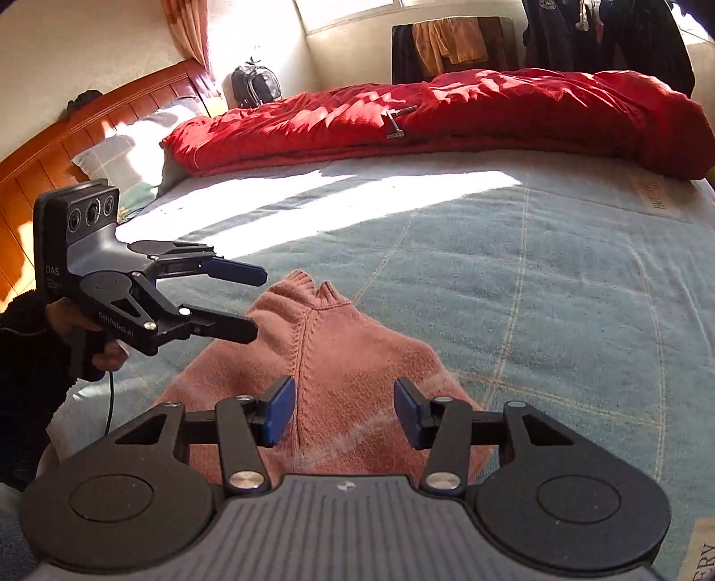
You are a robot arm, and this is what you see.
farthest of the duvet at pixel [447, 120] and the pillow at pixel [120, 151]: pillow
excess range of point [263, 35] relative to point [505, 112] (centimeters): 116
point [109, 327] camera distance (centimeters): 14
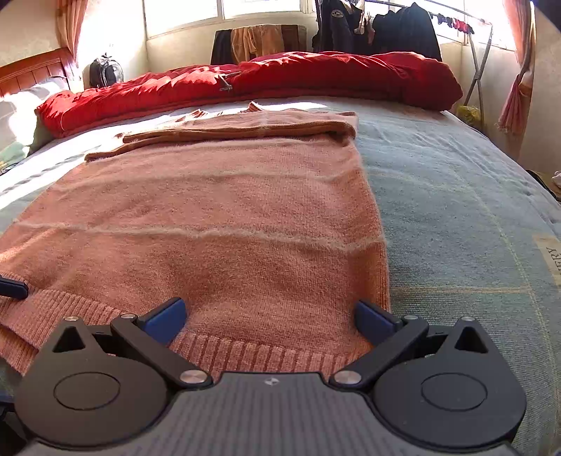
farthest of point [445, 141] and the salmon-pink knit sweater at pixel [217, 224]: point [445, 141]
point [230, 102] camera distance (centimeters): 68
